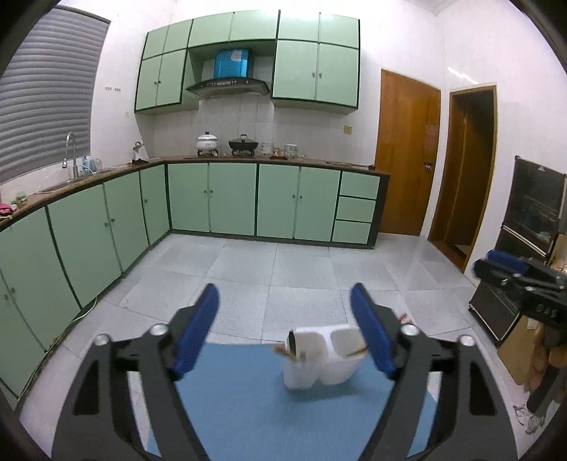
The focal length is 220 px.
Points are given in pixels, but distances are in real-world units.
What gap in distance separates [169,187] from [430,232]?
319.9cm

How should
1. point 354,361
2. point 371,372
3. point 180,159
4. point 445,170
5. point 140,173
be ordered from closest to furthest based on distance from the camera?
point 354,361, point 371,372, point 140,173, point 180,159, point 445,170

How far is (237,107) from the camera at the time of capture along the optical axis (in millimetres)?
2103

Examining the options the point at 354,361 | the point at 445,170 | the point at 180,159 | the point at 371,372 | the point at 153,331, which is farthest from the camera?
the point at 445,170

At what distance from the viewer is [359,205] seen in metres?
1.939

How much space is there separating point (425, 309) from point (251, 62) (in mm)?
2797

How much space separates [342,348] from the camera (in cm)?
34.5

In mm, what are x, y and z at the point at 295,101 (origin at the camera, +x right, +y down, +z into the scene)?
(100, -1202, 1741)

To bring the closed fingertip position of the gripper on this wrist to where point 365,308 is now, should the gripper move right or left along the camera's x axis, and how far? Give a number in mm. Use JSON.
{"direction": "right", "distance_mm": 42}

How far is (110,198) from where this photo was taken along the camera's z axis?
1.131 meters

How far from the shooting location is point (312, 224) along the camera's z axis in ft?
6.677

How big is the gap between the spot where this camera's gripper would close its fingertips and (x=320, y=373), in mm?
328

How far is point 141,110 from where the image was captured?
1.719m

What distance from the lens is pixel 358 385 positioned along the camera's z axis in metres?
0.361

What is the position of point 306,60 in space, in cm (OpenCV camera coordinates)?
(19.7, -155.1, 151.0)

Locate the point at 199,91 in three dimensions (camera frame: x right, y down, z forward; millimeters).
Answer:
(-848, -1406, 1714)

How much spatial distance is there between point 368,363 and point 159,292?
1357mm

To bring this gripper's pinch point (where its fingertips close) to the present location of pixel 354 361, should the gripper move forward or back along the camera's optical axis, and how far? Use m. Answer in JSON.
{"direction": "forward", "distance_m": 0.190}

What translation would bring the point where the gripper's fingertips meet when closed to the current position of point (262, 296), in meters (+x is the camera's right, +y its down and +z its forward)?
(-0.147, 0.386, 1.248)

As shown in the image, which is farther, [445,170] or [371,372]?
[445,170]

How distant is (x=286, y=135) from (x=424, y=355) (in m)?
2.422

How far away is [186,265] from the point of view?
1.616m

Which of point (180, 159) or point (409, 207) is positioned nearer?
point (180, 159)

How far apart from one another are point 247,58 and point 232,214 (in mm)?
1616

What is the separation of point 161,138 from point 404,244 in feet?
10.640

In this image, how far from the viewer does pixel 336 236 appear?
6.813 feet
